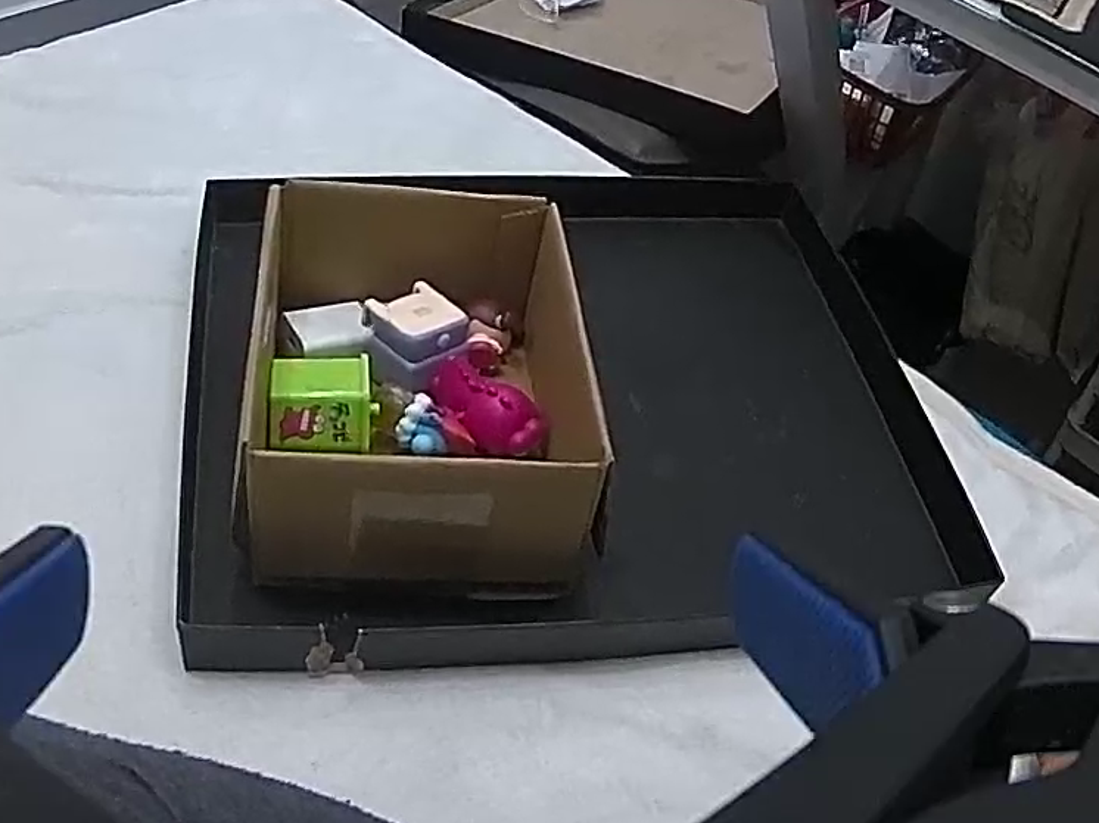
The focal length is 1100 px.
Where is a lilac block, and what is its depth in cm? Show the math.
Position in the image: (417, 321)
Opposite edges: (376, 342), (458, 307)
Span in pixels = √((458 − 376)² + (342 − 307)²) = 89 px
True span ≈ 4.7 cm
Depth = focal length × true span / span in pixels = 1100 × 4.7 / 89 = 58.1 cm
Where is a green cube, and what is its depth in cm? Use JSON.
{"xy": [321, 405], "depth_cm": 51.6}
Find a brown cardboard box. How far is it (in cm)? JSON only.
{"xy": [429, 527], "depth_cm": 45.1}
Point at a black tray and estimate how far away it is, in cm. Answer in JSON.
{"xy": [724, 358], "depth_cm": 64.0}
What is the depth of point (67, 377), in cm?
58.3
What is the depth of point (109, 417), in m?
0.563
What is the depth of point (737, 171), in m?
0.892
